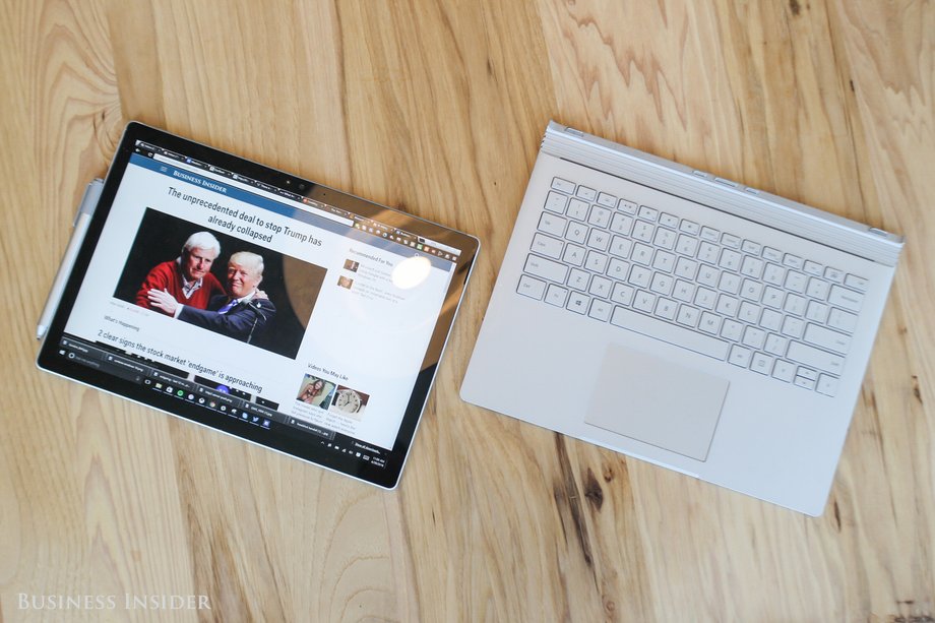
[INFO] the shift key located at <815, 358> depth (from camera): 70.2 cm
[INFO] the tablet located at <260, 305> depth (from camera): 69.4 cm
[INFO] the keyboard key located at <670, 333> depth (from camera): 70.2 cm
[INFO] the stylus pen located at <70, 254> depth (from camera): 70.2 cm
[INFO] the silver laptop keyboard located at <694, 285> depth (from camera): 70.5 cm
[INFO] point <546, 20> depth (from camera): 72.8 cm
